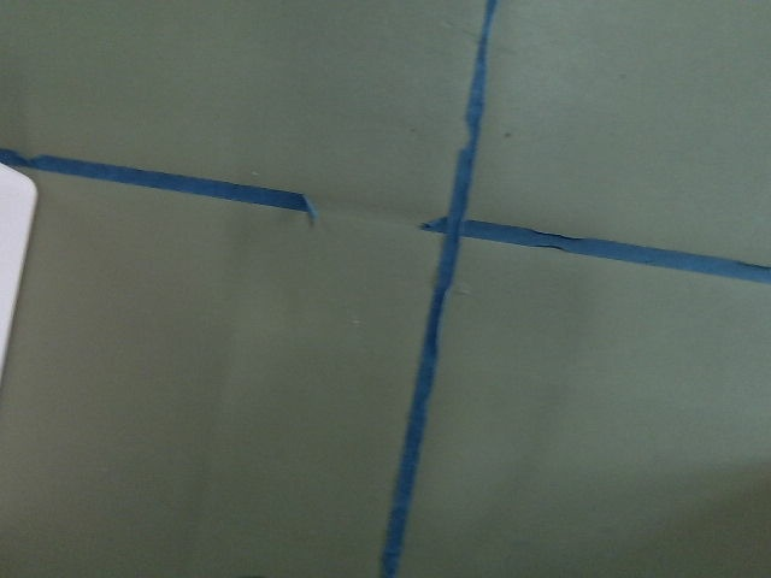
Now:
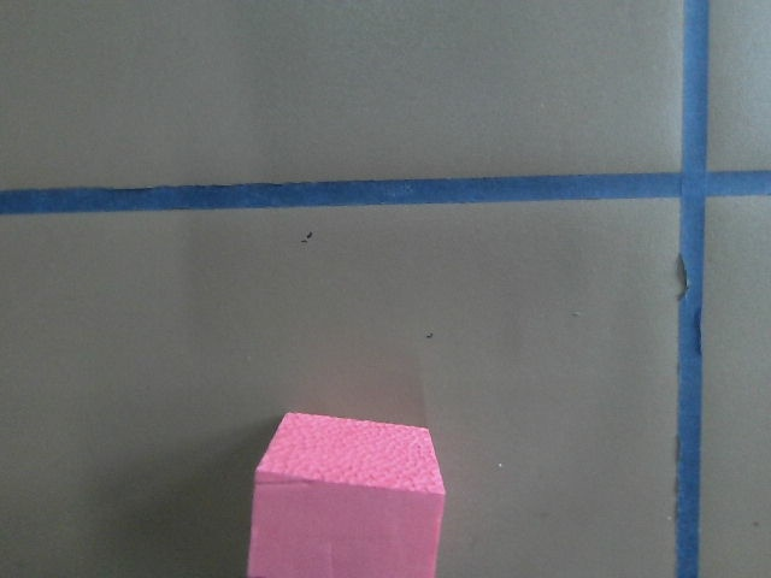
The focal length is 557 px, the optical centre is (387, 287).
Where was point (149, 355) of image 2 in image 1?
[741, 391]
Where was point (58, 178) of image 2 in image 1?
[697, 251]
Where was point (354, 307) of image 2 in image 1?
out of view
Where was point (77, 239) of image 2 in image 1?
[703, 295]
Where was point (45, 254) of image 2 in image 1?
[676, 302]
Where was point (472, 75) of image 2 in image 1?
out of view
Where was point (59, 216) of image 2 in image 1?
[692, 277]
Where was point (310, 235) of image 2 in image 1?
out of view
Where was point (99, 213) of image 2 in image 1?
[722, 280]
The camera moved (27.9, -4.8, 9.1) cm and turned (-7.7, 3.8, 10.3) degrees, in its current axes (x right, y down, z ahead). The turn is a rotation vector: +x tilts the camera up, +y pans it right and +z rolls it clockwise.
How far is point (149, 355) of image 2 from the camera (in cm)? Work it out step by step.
Same point in image 1: (741, 391)
Lens distortion: small
With the camera's turn undone = (741, 391) rotated by (7.7, -3.8, -10.3) degrees = (694, 254)
Parallax in x = 694 - 149 = 545 px
Pixels from centre = 694 - 387 = 307 px
Depth = (focal length * move right - pixels from centre * move ahead) / parallax = (557 * 27.9 - 307 * 9.1) / 545 = (15540.3 - 2793.7) / 545 = 12746.6 / 545 = 23.4 cm
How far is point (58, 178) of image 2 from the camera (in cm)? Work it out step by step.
Same point in image 1: (697, 251)
Lens distortion: small
With the camera's turn undone = (697, 251) rotated by (7.7, -3.8, -10.3) degrees = (639, 126)
Parallax in x = 639 - 58 = 581 px
Pixels from centre = 639 - 387 = 252 px
Depth = (focal length * move right - pixels from centre * move ahead) / parallax = (557 * 27.9 - 252 * 9.1) / 581 = (15540.3 - 2293.2) / 581 = 13247.1 / 581 = 22.8 cm
